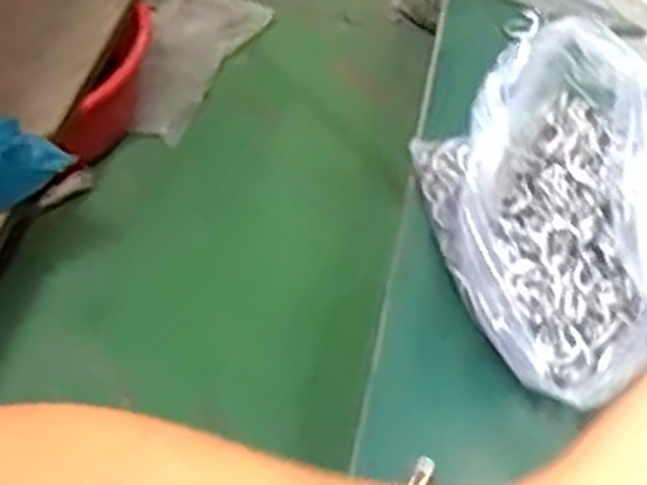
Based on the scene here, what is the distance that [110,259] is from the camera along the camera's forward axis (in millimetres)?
1535

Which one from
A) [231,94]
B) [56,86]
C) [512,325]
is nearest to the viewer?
[512,325]

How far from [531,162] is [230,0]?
1381 millimetres

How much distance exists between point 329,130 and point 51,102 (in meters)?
0.45

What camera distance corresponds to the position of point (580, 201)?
0.52 m

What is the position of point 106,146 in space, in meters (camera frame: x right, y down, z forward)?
(-0.340, -0.151, 1.643)

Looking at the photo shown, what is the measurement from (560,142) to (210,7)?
137.9 cm

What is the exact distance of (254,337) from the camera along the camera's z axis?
1.49 m

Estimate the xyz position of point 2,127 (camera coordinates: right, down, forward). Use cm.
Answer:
(-38.0, -13.6, 124.3)

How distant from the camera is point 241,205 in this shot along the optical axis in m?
1.60

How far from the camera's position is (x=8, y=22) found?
1.49 m

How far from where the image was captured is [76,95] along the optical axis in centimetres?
143.3

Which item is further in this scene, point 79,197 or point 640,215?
point 79,197

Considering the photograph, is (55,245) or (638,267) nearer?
(638,267)

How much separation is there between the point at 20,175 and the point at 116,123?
409mm

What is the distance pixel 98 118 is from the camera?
64.46 inches

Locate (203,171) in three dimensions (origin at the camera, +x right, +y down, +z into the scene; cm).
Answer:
(-18.7, -11.1, 163.7)

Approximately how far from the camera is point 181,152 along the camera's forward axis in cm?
165.5

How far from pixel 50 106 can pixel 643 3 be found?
928 millimetres

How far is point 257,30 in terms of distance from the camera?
179.7 cm

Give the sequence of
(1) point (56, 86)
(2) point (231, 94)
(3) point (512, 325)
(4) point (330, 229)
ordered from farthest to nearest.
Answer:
1. (2) point (231, 94)
2. (4) point (330, 229)
3. (1) point (56, 86)
4. (3) point (512, 325)

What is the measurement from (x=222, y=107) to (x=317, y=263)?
337mm

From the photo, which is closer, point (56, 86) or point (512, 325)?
point (512, 325)
